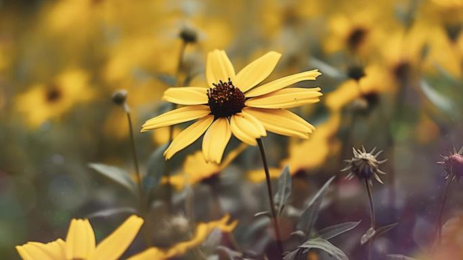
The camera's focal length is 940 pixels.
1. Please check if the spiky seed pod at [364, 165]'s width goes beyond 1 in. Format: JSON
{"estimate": false}
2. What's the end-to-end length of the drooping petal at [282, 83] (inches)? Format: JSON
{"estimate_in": 1.1}
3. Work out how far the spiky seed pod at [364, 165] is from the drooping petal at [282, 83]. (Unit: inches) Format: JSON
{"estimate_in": 1.6}
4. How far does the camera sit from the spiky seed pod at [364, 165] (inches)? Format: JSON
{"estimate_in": 12.4}
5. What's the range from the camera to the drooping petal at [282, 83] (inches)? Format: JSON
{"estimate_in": 12.9}
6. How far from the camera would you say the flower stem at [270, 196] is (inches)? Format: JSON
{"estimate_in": 12.7}
